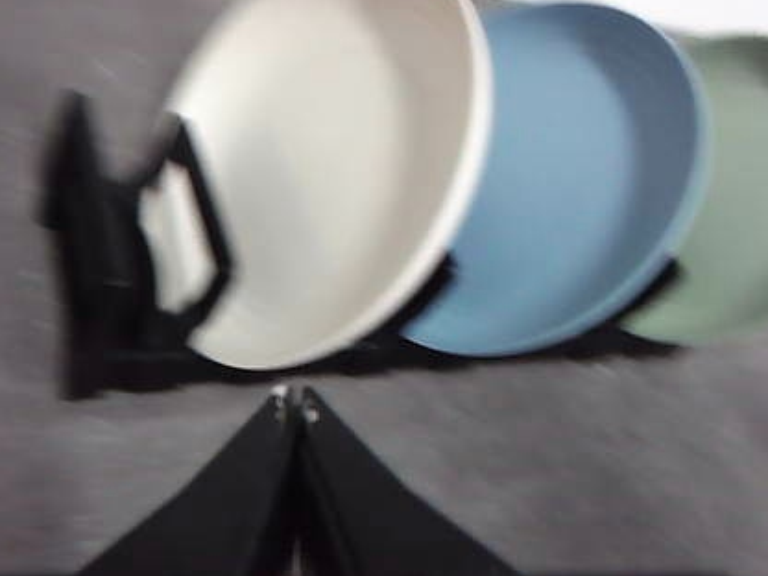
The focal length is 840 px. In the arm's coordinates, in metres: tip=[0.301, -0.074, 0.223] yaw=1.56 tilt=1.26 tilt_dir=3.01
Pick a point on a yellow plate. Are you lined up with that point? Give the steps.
Yellow plate: at (327, 154)
Going straight down, the gripper lands: below the image
Error right in the image ≈ 0.054 m
Error up in the image ≈ 0.251 m
Image right, in the arm's axes = (cos(yaw), sin(yaw)) = (cos(1.56), sin(1.56)) = (0.011, 1.000)
Image up, in the arm's axes = (-sin(yaw), cos(yaw)) = (-1.000, 0.011)
Move = error right · image right + error up · image up = 0.054 · (0.011, 1.000) + 0.251 · (-1.000, 0.011) = (-0.250, 0.057) m
Target = tip + move = (0.301, -0.074) + (-0.250, 0.057) = (0.051, -0.017) m
Distance to move = √((-0.250)² + 0.057²) = 0.256 m
Lined up (within 0.02 m)? 0.256 ≥ 0.02, so no
